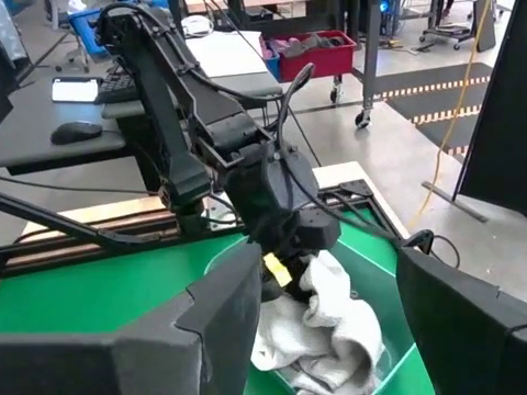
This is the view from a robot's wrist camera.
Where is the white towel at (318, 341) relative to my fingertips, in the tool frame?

right 15 mm; down 256 mm; forward 245 mm

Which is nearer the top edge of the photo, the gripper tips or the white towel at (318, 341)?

the gripper tips

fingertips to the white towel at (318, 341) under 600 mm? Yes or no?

yes

